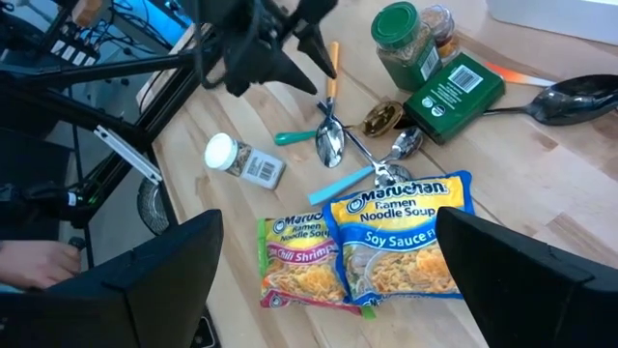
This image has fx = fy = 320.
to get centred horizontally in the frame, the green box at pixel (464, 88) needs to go left.
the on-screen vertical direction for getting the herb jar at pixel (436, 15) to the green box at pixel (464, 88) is down
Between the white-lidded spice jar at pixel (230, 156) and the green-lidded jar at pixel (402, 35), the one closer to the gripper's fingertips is the green-lidded jar.
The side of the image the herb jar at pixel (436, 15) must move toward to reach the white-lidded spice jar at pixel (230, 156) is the left.
